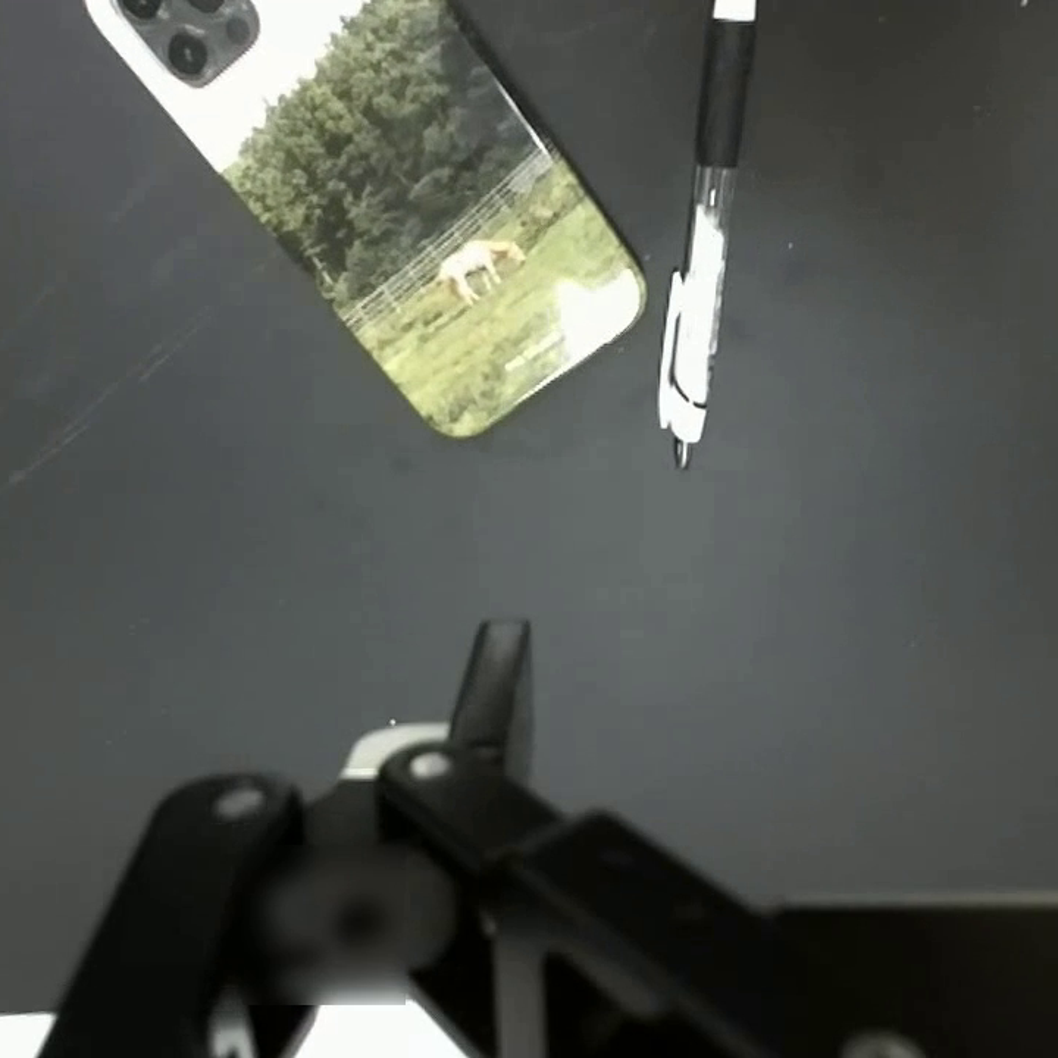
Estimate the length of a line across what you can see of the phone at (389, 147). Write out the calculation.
Physical size: about 7.2 cm
Opposite edges: (278, 239), (492, 63)
Size in the image = sqrt((492 - 278)^2 + (239 - 63)^2) = 277 px
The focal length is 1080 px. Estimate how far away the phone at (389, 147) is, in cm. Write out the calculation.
Depth = focal length * physical size / size in the image = 1080 * 7.2 / 277 = 28.1 cm
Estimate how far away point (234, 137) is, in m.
0.275
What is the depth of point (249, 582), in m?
0.340
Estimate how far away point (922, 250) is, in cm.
30.0
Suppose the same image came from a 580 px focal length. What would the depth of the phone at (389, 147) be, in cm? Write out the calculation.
Depth = focal length * physical size / size in the image = 580 * 7.2 / 277 = 15.1 cm
